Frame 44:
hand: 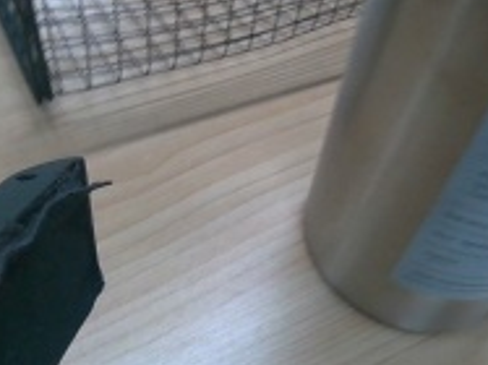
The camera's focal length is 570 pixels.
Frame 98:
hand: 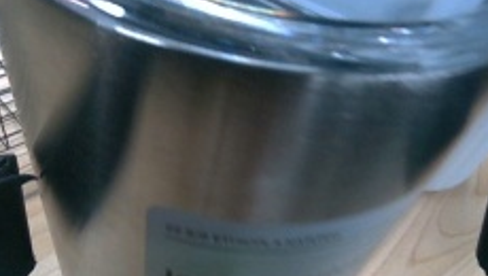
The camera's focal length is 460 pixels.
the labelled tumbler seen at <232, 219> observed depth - 0.066 meters
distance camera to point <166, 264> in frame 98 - 0.076 meters
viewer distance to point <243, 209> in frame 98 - 0.064 meters
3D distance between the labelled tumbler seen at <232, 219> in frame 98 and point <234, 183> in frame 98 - 0.008 meters
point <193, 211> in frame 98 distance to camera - 0.066 meters
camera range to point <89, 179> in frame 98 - 0.070 meters
